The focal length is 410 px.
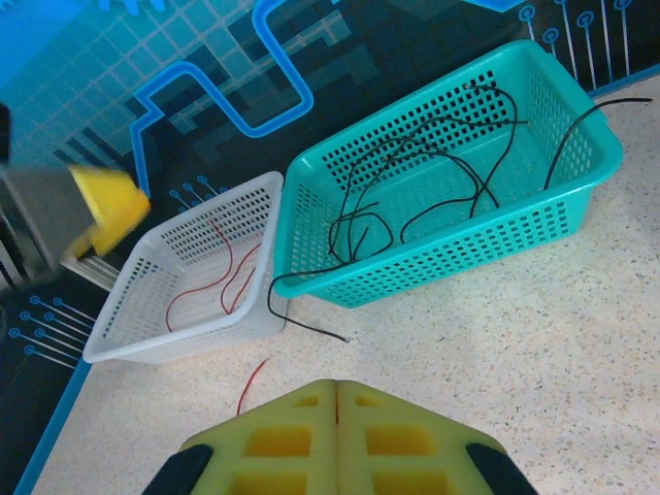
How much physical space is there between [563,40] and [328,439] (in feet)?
1.899

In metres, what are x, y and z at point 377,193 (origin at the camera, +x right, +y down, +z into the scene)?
(0.070, -0.088, 0.611)

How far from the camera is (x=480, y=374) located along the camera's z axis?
38.0cm

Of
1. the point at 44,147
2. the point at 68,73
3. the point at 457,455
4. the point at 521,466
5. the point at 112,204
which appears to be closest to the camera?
the point at 457,455

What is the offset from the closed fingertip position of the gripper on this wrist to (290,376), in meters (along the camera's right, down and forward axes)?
(-0.053, 0.122, 0.411)

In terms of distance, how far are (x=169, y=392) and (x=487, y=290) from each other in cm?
48.5

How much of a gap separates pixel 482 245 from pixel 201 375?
436mm

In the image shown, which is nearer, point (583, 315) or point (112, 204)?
point (112, 204)

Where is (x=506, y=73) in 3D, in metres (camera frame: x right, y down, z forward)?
(0.215, -0.218, 0.491)

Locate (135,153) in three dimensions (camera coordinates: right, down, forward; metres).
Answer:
(-0.330, -0.166, 0.676)

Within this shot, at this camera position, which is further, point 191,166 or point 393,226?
point 191,166

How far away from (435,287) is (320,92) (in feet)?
1.028

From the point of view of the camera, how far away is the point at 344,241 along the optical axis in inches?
22.85

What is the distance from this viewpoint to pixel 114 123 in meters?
0.633

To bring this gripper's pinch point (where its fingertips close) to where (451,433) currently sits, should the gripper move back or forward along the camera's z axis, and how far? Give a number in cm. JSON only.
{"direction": "back", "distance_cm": 2.7}

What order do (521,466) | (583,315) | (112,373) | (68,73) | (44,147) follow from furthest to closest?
(112,373) > (44,147) > (68,73) > (583,315) > (521,466)

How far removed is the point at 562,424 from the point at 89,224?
37.4 centimetres

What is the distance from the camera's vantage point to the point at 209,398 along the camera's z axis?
55.8 cm

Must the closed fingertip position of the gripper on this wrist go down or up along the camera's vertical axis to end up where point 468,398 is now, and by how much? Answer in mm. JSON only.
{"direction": "down", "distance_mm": 102}

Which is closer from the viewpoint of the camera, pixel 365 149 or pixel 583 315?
pixel 583 315

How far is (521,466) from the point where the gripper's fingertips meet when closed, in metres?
0.306

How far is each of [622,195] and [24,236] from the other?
1.664 ft

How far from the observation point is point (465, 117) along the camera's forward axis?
532 millimetres

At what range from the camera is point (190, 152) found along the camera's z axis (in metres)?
0.665

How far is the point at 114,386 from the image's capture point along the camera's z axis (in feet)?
2.311

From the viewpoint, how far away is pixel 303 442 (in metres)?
0.072

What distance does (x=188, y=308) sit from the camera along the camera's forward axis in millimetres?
709
